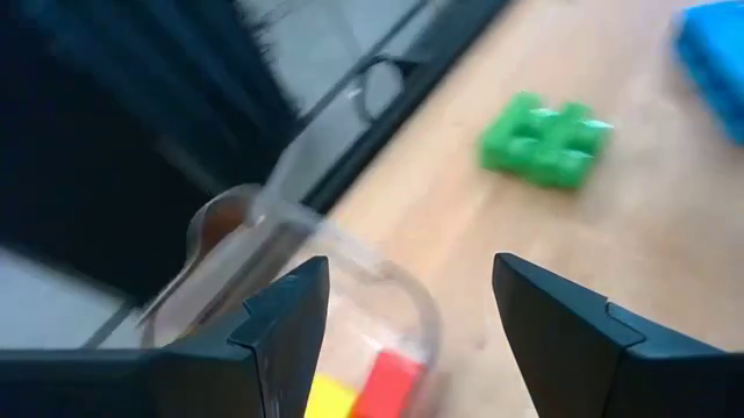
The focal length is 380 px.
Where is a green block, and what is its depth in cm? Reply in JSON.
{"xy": [541, 143], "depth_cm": 28.1}
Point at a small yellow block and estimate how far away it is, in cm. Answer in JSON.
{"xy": [331, 398], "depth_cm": 22.2}
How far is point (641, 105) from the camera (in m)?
0.310
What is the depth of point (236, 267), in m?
0.313
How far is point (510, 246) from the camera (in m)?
0.278
